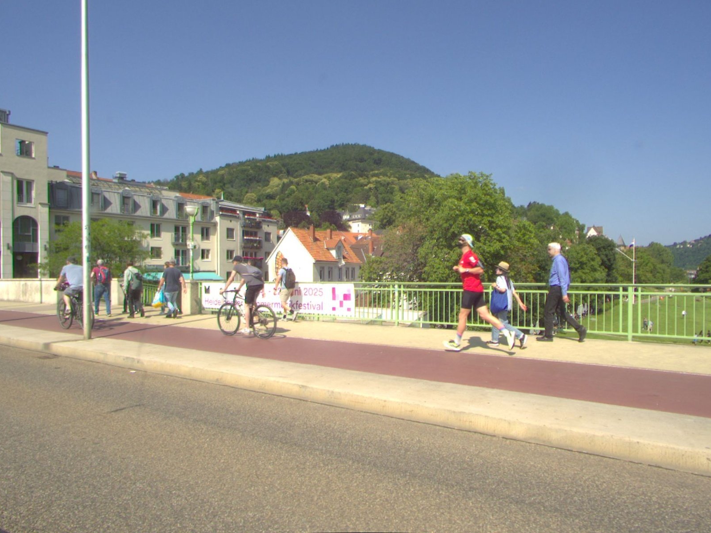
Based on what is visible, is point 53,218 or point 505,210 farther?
point 53,218

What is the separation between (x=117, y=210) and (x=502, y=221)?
40649mm

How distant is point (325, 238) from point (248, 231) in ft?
47.0

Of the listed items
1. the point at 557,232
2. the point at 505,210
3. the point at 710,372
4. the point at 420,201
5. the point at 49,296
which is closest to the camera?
the point at 710,372

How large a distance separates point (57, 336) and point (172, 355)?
4.29 meters

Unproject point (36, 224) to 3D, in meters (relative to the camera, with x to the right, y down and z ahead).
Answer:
(-30.37, -3.88, 42.09)

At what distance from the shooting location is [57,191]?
44.3m

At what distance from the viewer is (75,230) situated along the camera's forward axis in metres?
37.0

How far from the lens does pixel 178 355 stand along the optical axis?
24.3 ft

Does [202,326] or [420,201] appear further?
[420,201]

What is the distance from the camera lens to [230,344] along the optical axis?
8441 mm

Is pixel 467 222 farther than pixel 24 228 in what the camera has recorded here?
No

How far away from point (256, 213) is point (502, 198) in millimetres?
39000

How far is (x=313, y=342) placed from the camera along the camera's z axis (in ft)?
28.0

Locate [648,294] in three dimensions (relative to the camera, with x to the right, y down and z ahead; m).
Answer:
(5.37, 0.50, 7.90)

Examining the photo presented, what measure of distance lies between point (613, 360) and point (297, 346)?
5279 mm

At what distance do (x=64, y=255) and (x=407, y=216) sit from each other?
29.6 meters

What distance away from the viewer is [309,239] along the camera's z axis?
55041mm

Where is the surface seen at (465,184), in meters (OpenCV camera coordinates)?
(8.15, -5.86, 32.47)

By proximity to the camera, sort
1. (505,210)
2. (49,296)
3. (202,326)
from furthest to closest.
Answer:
(505,210), (49,296), (202,326)

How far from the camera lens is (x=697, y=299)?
7548mm

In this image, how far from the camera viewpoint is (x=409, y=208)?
119 feet

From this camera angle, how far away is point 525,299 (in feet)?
25.7
